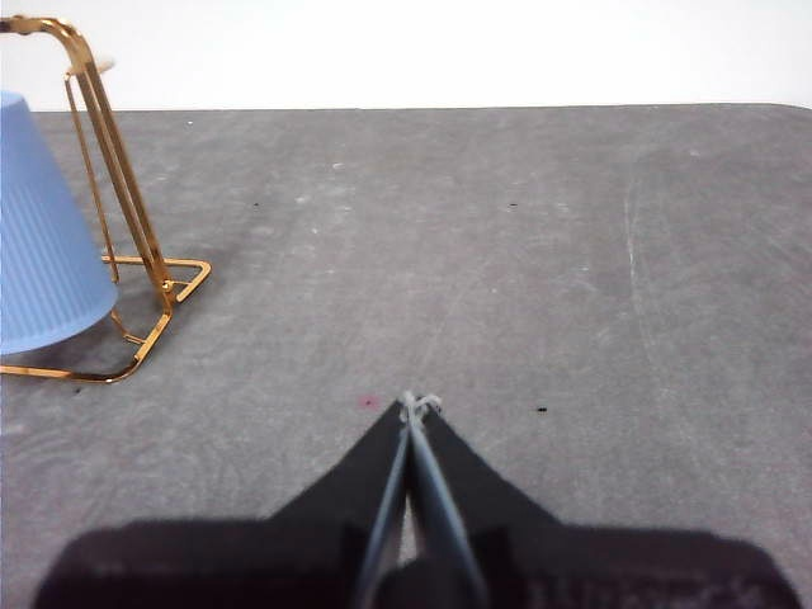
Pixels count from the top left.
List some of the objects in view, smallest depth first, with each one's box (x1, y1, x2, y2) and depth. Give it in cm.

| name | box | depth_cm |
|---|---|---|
| blue ribbed cup | [0, 91, 118, 355] | 27.2 |
| gold metal stand | [0, 15, 211, 383] | 36.1 |

